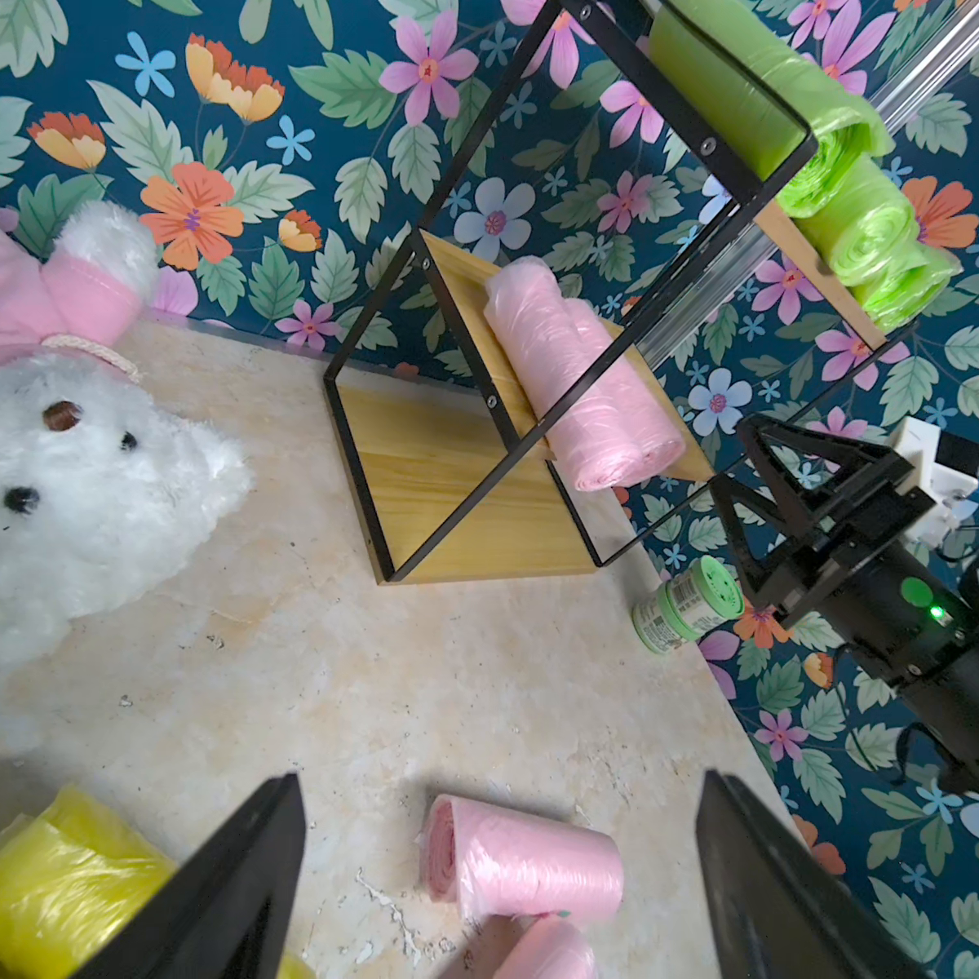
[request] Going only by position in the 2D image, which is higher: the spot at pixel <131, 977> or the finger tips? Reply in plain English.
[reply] The finger tips are higher in the 2D image.
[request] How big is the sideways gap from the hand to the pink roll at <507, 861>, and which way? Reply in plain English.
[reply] Looks like 2mm to the left.
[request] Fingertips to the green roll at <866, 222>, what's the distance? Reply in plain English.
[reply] Estimated at 332mm.
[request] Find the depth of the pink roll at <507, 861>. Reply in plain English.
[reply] I'd say 324mm.
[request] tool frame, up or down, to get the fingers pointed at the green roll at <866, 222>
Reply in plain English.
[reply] Go up.
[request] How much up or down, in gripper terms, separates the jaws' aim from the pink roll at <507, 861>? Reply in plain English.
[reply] Should be 241mm down.
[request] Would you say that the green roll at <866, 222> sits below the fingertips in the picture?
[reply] No.
